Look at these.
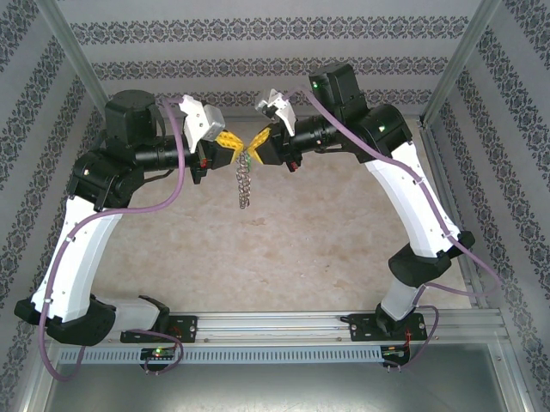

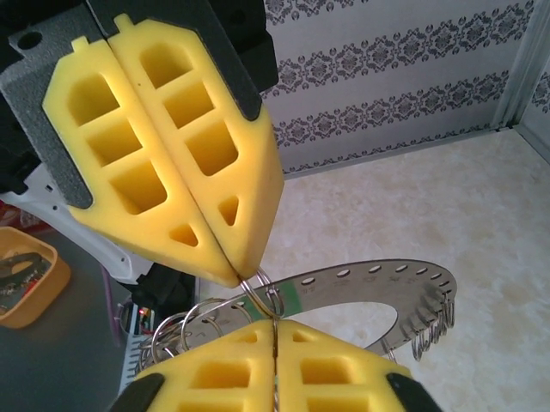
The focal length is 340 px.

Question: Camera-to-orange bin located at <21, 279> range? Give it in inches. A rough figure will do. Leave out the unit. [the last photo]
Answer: 28

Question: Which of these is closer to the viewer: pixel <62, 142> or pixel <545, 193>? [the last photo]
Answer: pixel <62, 142>

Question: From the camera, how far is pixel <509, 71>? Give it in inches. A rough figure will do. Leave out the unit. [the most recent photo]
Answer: 28

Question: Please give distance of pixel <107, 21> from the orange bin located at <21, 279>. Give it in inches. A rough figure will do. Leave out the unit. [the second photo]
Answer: 32

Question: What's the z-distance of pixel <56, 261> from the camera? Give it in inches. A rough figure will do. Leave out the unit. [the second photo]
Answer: 26

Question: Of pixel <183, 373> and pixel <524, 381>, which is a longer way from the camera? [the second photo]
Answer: pixel <524, 381>

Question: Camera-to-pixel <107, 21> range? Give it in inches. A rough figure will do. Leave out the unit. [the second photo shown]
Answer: 3

